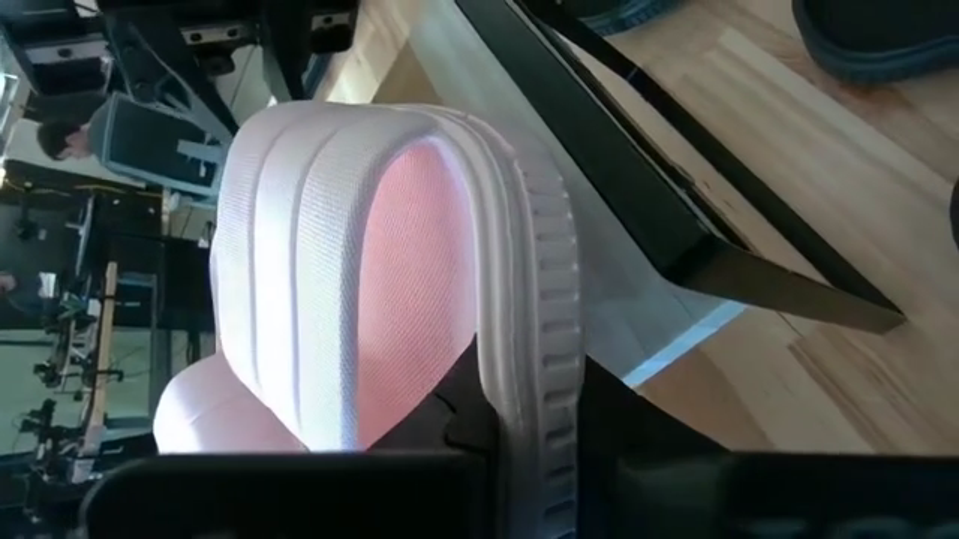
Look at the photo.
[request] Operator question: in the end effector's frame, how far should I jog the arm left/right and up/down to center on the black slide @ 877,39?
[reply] Move 14.4 centimetres right and 7.8 centimetres up.
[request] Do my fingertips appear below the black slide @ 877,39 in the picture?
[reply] Yes.
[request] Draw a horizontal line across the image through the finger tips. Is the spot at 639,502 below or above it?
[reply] The spot at 639,502 appears below the finger tips in the image.
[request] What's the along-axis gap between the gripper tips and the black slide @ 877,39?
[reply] The black slide @ 877,39: 11.2 centimetres.
